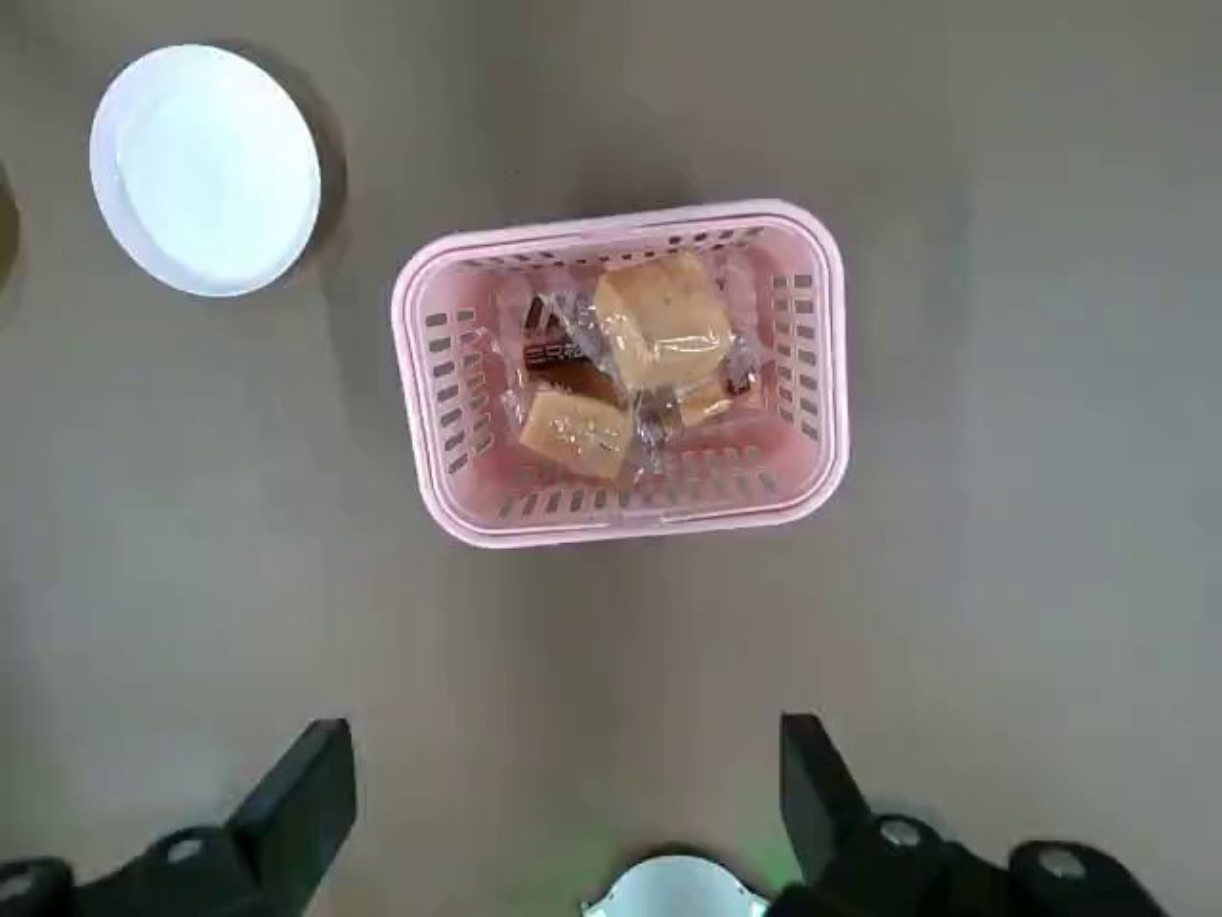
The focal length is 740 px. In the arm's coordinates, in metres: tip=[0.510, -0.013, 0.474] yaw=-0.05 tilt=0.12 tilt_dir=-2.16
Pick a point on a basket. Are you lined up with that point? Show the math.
Basket: at (623, 505)
Spot straight below the gripper: (634, 428)
Gap right in the image: about -0.007 m
Gap up in the image: about -0.052 m
Image right, in the arm's axes = (cos(yaw), sin(yaw)) = (cos(-0.05), sin(-0.05)) = (0.999, -0.050)
Image up, in the arm's axes = (-sin(yaw), cos(yaw)) = (0.050, 0.999)
Move = gap right * image right + gap up * image up = -0.007 * (0.999, -0.050) + (-0.052) * (0.050, 0.999) = (-0.010, -0.052) m
Goal = tip + move = (0.510, -0.013) + (-0.010, -0.052) = (0.500, -0.065) m
Distance to move = sqrt((-0.010)^2 + (-0.052)^2) = 0.053 m
Lined up (within 0.02 m)? 0.053 >= 0.02, so no
